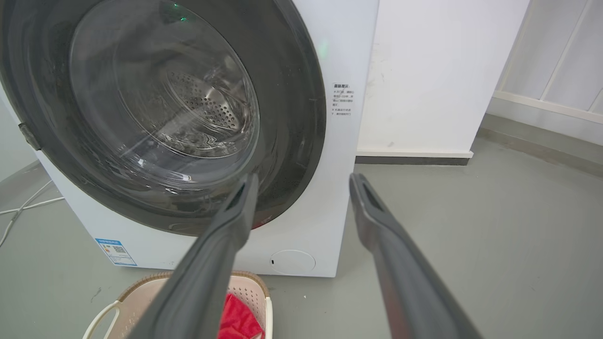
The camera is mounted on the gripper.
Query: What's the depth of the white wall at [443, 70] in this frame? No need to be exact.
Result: Depth: 0.85 m.
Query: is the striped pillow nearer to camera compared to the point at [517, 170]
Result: I can't tell, because I don't see any striped pillow.
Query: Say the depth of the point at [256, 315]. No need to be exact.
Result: Maybe 0.51 m.
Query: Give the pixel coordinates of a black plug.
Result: The camera can't see the black plug from here.
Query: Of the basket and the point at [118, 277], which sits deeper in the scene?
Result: The point at [118, 277], by depth.
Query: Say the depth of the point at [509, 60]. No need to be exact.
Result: Maybe 1.15 m.
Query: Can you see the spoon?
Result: no
